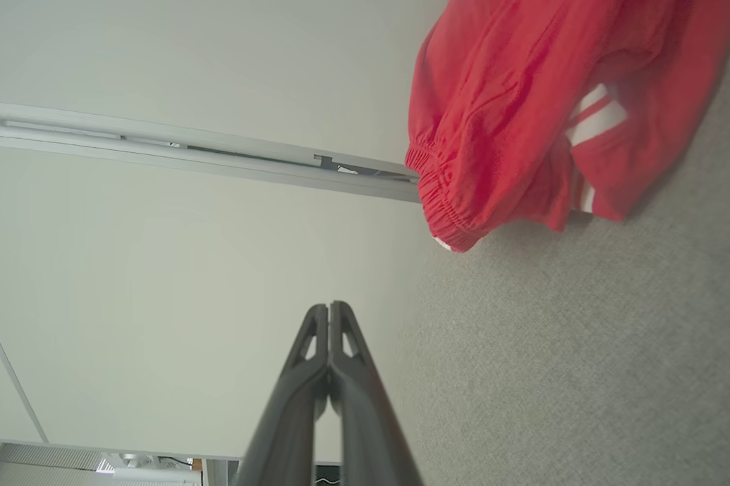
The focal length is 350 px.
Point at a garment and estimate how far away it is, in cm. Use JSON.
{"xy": [530, 120], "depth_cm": 14.9}
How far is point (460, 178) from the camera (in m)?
0.167
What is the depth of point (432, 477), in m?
0.292
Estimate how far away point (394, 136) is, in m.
0.630
